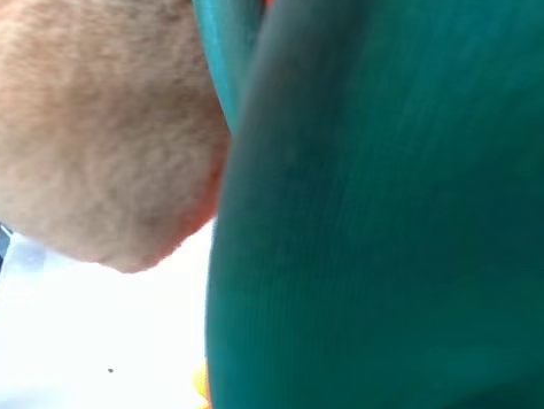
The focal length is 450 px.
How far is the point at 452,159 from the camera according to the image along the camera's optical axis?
0.044 m

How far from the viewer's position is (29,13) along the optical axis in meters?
0.067

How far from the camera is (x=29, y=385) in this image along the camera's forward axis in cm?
27.3

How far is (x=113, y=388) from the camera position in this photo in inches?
10.31

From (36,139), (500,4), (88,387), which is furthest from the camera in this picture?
(88,387)

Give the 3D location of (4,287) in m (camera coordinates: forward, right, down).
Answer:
(0.349, -0.203, 0.063)

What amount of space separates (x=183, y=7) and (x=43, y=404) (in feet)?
0.874

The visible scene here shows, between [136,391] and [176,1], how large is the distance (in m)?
0.241

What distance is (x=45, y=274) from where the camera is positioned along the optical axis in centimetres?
35.7

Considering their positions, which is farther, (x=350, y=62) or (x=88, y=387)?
(x=88, y=387)

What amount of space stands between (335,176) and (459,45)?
17mm

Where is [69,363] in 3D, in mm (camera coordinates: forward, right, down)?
(282, -125, 99)

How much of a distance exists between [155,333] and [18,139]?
0.247 m

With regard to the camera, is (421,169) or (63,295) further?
(63,295)

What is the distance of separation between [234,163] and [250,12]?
0.076 feet

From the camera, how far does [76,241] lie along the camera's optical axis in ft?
0.233

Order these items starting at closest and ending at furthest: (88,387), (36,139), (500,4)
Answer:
(500,4) → (36,139) → (88,387)

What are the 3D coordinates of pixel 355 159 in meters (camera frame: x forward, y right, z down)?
(0.046, 0.009, -0.005)

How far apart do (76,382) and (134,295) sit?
0.231 feet

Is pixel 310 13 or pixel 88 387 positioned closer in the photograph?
pixel 310 13

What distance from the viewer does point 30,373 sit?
0.920 feet

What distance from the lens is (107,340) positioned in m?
0.293

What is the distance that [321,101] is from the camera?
0.150ft
